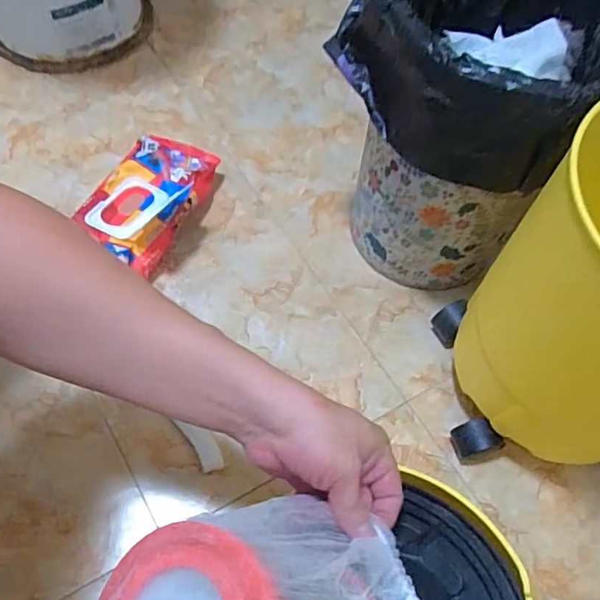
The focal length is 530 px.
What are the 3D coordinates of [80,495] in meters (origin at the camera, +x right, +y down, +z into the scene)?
(-0.225, 0.201, 0.509)

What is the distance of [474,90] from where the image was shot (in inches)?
17.09

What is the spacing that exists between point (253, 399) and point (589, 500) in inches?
16.75

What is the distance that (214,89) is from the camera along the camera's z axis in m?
0.835

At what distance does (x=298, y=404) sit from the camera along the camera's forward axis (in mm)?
330

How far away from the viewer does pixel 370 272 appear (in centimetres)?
67.6

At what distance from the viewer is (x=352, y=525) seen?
33.2 cm

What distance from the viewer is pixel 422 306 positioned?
2.171 ft

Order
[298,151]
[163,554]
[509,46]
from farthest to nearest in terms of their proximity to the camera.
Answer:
[298,151], [509,46], [163,554]

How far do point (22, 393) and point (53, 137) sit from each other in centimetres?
37.0

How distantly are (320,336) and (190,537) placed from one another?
1.293 ft

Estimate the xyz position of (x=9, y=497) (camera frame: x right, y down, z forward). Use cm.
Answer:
(-29.5, 20.0, 49.9)

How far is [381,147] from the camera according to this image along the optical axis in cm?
55.1

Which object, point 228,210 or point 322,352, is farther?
point 228,210

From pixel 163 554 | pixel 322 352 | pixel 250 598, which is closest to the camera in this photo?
pixel 250 598

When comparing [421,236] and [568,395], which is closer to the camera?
[568,395]

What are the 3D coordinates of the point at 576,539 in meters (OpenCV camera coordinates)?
(0.280, 0.245, 0.528)

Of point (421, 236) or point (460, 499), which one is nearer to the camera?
point (460, 499)

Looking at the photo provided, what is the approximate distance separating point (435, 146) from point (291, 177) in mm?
297

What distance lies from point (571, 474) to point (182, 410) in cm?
44.4

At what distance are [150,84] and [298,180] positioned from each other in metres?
0.271

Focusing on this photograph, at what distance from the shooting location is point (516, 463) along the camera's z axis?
1.846 ft

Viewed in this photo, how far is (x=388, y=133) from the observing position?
525mm
